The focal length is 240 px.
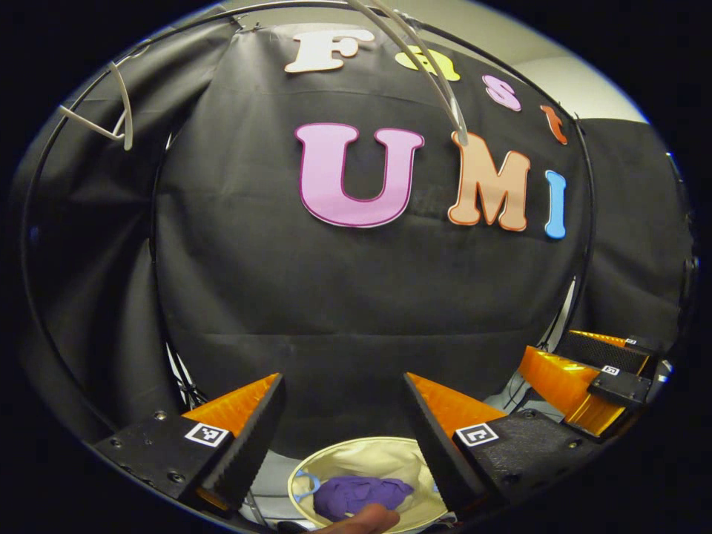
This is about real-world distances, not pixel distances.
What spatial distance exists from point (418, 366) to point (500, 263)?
1.356 ft

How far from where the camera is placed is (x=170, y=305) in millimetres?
439

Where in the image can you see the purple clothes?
(355, 496)

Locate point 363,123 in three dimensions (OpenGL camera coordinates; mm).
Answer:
(23, 383, -463)

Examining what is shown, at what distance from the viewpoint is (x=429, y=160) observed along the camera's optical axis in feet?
1.643

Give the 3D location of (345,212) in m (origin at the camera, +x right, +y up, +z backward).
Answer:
(-0.022, 0.133, -0.496)

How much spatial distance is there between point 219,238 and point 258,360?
35.3 cm

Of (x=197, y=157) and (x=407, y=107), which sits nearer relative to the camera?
(x=197, y=157)

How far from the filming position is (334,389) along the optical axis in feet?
1.957

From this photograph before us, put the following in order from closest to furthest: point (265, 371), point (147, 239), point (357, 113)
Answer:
point (147, 239), point (357, 113), point (265, 371)

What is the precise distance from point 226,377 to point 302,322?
303mm

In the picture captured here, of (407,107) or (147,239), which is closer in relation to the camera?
(147,239)

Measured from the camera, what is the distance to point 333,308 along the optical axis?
54.6 centimetres

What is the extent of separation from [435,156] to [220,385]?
906 mm

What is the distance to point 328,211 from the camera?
0.489 meters

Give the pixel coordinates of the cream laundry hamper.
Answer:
(381, 455)

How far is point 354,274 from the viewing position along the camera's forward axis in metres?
0.535

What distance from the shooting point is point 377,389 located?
2.067ft

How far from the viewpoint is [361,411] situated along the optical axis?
64.6 cm
